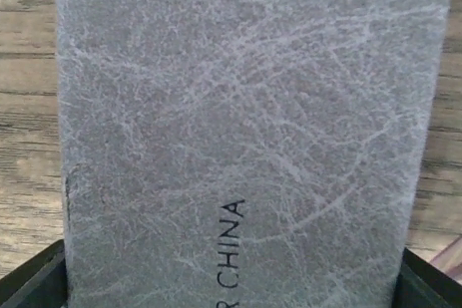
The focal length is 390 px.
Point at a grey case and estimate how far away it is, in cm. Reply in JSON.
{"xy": [248, 72], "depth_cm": 6.4}
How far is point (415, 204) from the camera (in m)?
0.103
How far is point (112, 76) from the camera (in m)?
0.067
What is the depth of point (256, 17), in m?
0.062
